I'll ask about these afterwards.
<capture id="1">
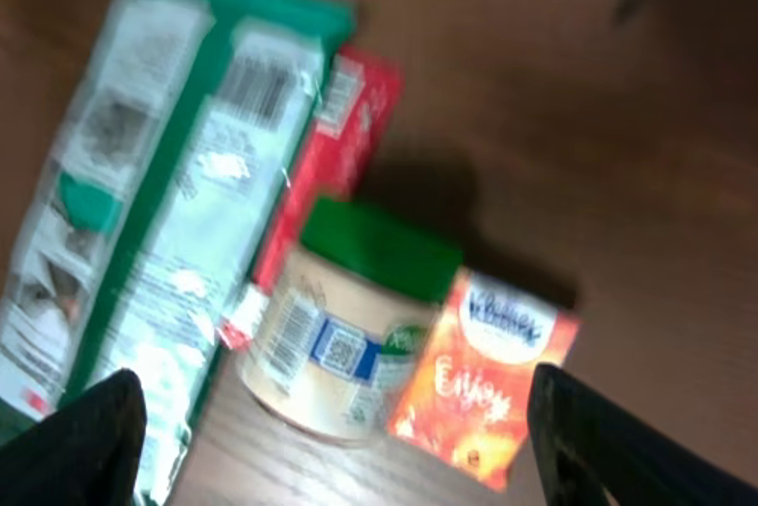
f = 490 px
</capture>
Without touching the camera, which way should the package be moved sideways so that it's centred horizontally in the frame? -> left
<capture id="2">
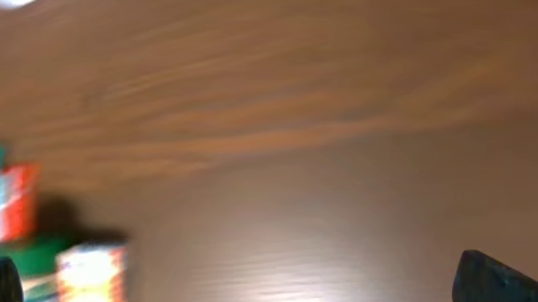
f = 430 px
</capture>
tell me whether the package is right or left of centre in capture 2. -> left
